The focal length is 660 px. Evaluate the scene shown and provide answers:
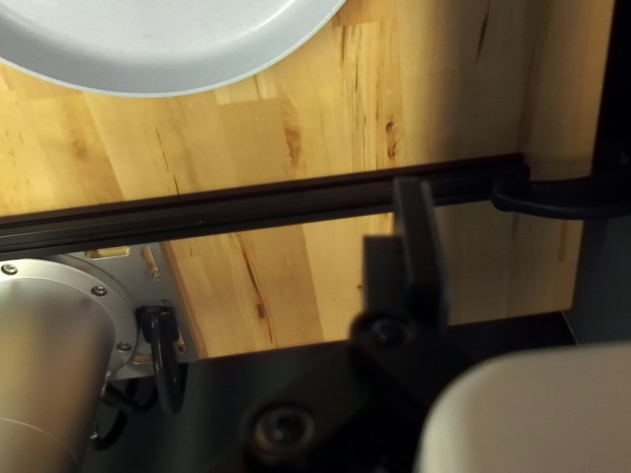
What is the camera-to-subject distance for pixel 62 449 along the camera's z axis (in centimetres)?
36.4

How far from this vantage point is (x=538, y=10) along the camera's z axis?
0.347 m

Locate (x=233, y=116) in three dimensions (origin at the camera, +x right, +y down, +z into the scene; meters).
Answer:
(-0.047, -0.070, 0.380)

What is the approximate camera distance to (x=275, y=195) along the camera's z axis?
0.406 metres

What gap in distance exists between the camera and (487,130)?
0.394 meters

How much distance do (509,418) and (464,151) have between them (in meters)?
0.348

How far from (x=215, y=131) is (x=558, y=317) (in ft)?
1.194

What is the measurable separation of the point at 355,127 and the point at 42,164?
0.612 ft

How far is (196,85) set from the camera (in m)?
0.349

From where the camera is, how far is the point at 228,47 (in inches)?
13.87

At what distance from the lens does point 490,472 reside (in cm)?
6.6

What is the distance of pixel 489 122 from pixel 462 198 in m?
0.050

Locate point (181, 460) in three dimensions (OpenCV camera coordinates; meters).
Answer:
(-0.128, 0.215, 0.645)

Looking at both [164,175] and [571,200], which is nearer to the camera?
[571,200]

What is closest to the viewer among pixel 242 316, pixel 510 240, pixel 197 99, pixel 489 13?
pixel 489 13

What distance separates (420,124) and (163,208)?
0.165m

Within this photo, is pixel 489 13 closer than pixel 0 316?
Yes

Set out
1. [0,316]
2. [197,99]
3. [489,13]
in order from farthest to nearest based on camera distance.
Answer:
[0,316], [197,99], [489,13]

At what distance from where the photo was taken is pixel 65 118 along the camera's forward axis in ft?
1.232

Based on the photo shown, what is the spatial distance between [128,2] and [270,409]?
29.3cm

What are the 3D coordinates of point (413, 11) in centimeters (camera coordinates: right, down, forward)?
(5.3, -12.1, 34.5)

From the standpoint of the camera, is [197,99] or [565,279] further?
[565,279]

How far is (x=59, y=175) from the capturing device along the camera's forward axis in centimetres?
40.0
